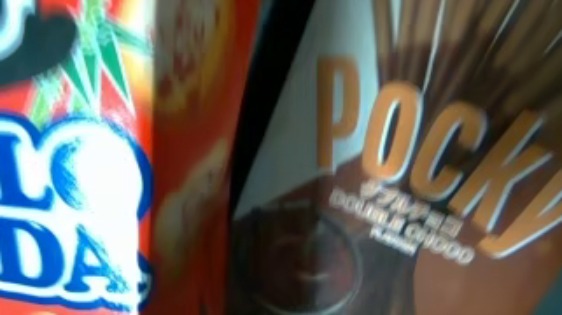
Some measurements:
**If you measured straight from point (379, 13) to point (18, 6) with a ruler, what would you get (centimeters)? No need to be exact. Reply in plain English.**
The actual distance between point (379, 13) and point (18, 6) is close to 7 cm.

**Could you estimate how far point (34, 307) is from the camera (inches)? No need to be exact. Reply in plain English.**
Along the camera's viewing axis, point (34, 307) is 3 in out.

